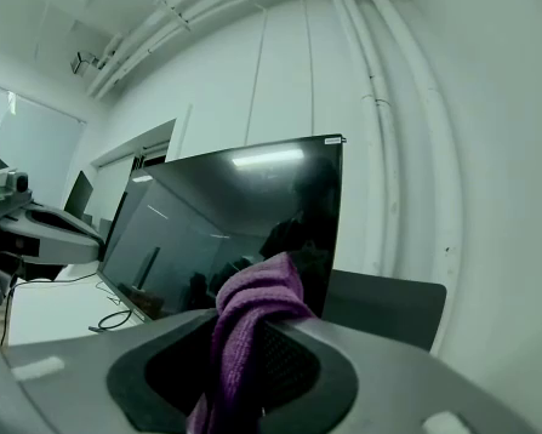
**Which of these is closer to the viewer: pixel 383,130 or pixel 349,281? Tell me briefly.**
Between pixel 349,281 and pixel 383,130, the nearer to the camera turns out to be pixel 349,281.

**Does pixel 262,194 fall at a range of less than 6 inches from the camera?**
No

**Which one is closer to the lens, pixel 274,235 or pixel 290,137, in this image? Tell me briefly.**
Of pixel 274,235 and pixel 290,137, the camera is closer to pixel 274,235.

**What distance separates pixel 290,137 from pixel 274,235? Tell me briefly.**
Between pixel 290,137 and pixel 274,235, the distance is 24.2 inches.

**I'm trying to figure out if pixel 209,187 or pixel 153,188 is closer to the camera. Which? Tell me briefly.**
Between pixel 153,188 and pixel 209,187, the nearer to the camera turns out to be pixel 209,187.

